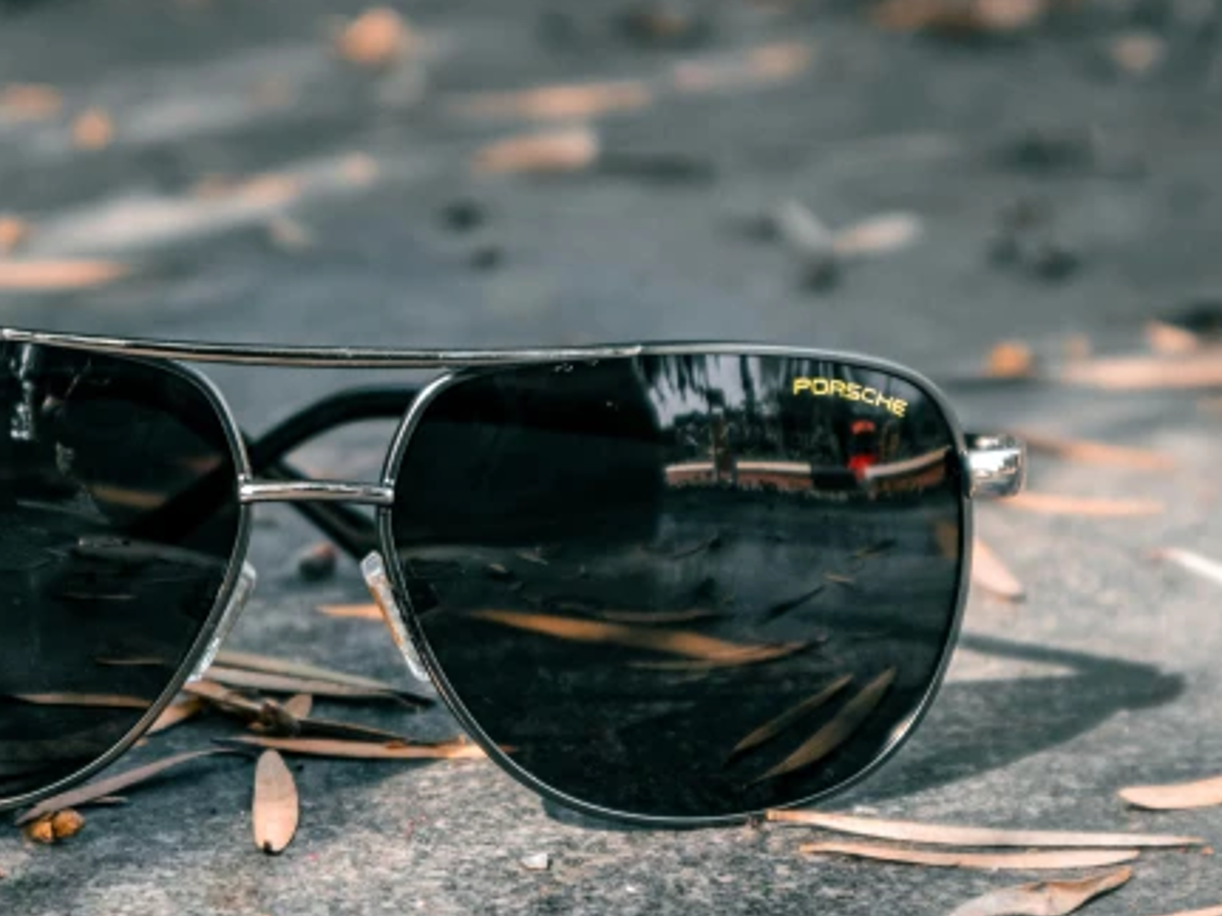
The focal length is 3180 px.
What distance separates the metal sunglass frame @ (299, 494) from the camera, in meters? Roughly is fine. 0.32 meters, roughly.
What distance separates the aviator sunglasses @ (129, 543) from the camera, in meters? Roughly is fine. 0.32 meters, roughly.
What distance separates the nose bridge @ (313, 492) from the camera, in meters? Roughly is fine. 0.32 meters, roughly.
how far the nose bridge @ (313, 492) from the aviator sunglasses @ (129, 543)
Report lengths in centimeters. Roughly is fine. Somewhere around 2 centimeters.
